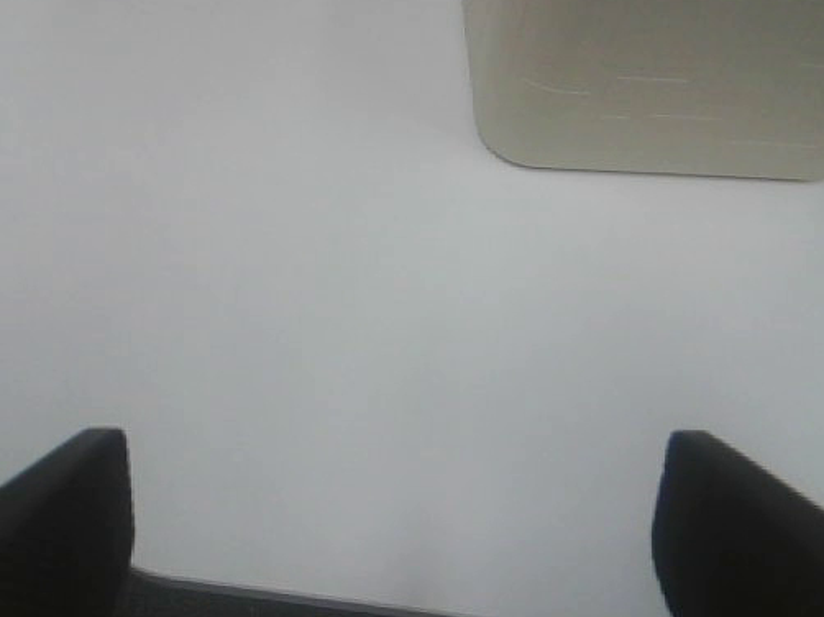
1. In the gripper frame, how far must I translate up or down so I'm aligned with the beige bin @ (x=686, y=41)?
Up 3.8 centimetres.
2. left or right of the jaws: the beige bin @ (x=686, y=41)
Right.
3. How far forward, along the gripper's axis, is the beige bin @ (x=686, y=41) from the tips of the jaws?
27.7 centimetres.
